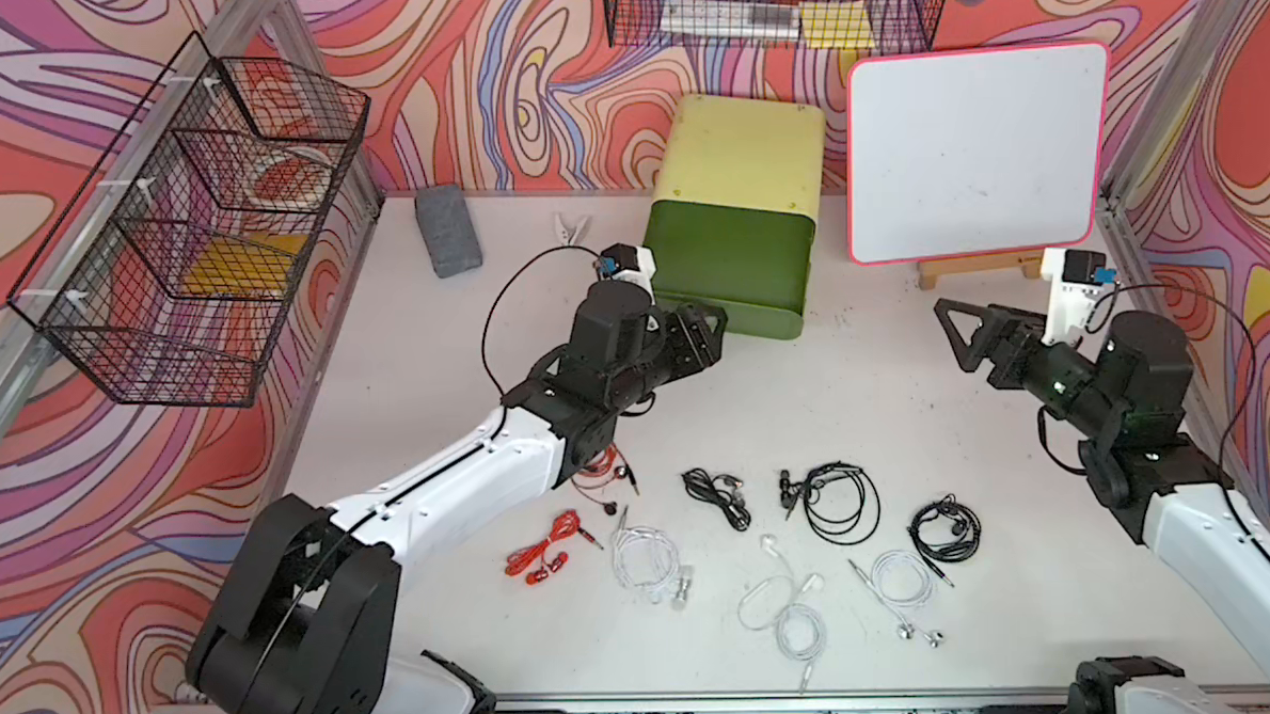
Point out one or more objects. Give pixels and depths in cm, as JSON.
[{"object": "red earphones bundled", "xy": [567, 523], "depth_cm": 88.4}, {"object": "white plastic clip", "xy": [567, 238], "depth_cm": 114.4}, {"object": "yellow pink drawer cabinet", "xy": [727, 149], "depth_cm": 97.3}, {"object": "pink framed whiteboard", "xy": [967, 152], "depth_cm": 102.7}, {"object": "grey felt eraser block", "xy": [443, 212], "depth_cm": 116.6}]
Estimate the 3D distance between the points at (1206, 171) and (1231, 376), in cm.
27.2
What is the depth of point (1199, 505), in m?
0.565
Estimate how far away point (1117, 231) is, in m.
1.216
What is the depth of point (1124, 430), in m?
0.634
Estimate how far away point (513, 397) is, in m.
0.631
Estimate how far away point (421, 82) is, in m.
1.103
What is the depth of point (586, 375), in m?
0.661
